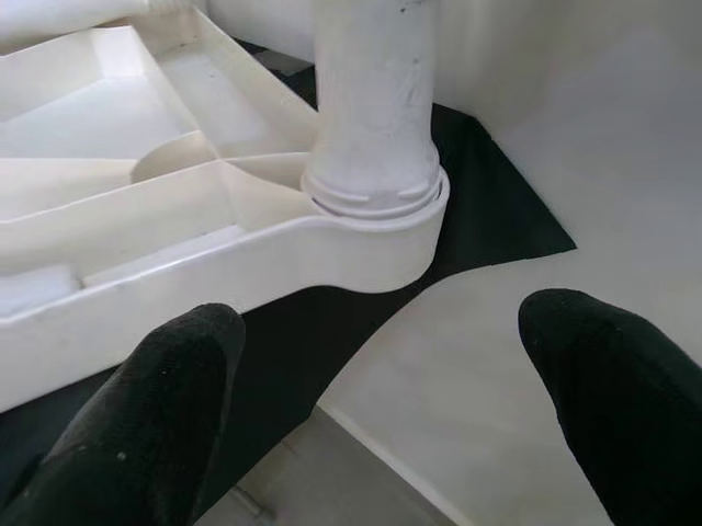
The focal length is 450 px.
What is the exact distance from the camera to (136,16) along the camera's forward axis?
1.227 ft

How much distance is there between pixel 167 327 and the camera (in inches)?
3.19

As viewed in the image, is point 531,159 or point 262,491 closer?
point 531,159

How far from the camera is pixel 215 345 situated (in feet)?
0.267

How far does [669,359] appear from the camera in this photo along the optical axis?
6.7cm

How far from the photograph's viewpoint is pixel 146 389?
6.5 cm

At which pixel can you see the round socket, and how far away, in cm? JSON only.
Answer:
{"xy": [378, 214], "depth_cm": 18.4}

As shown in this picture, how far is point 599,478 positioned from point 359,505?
0.905 meters

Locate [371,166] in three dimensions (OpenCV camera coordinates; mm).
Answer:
(6, -38, 175)

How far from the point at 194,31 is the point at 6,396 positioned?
0.364m

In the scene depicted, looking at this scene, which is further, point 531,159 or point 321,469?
point 321,469

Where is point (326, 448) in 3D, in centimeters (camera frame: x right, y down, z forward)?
(-5.9, 38.5, 92.0)

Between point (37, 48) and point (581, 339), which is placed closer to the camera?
point (581, 339)

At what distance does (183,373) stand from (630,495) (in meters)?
0.073

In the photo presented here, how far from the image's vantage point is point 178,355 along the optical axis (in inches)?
2.85

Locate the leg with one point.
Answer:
(373, 88)

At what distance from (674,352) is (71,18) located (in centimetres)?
42.8

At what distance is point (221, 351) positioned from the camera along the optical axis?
0.271 ft

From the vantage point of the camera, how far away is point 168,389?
0.067 metres
